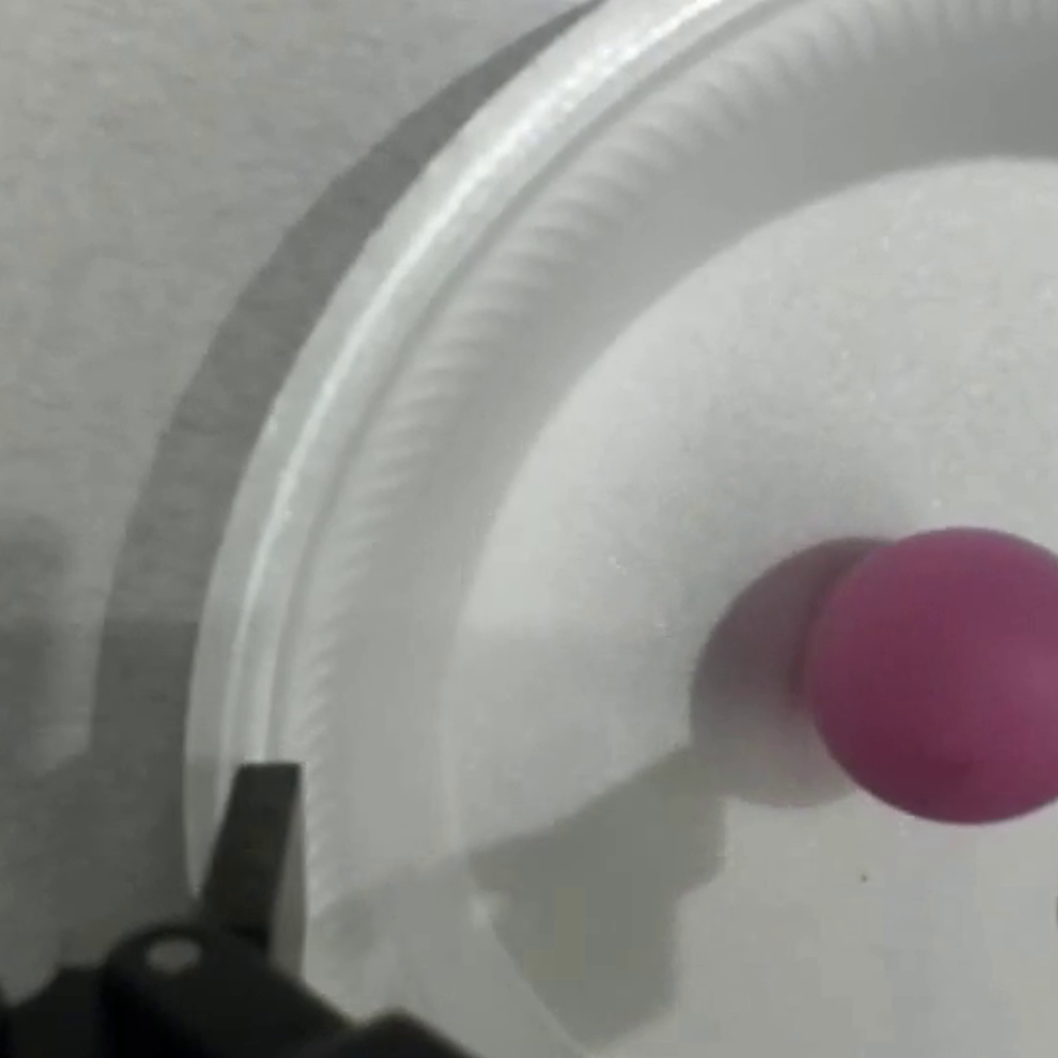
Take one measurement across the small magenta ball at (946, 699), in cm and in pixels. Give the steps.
Real size ≈ 3.8 cm
Edge pixels: (874, 796), (1055, 554)
Size in pixels = √((1055 - 874)² + (796 - 554)²) = 302 px
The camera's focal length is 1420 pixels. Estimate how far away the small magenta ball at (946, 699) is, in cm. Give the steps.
Depth = focal length × real size / size in pixels = 1420 × 3.8 / 302 = 17.9 cm
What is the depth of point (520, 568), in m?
0.191
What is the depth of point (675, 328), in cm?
18.7
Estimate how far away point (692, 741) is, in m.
0.205
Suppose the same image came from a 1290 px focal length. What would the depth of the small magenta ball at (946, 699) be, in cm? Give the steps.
Depth = focal length × real size / size in pixels = 1290 × 3.8 / 302 = 16.2 cm
